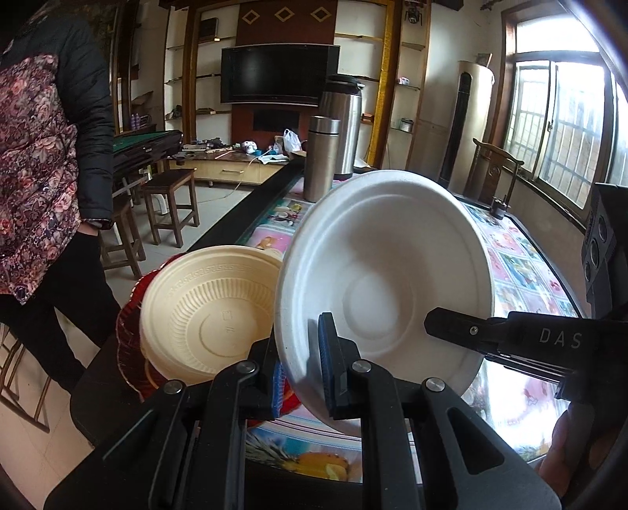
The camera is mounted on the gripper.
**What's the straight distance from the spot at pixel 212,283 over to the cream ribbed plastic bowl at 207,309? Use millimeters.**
roughly 27 millimetres

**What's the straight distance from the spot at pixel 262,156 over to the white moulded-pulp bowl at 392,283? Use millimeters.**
roughly 2443 millimetres

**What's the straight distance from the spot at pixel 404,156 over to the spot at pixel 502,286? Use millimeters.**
roughly 2197 millimetres

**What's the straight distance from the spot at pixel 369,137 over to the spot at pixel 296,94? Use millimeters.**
roughly 865 millimetres

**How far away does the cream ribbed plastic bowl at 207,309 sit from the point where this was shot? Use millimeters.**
roughly 217 millimetres

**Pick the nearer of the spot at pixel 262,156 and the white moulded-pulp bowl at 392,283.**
the white moulded-pulp bowl at 392,283

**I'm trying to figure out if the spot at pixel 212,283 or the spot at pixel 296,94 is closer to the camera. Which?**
the spot at pixel 212,283

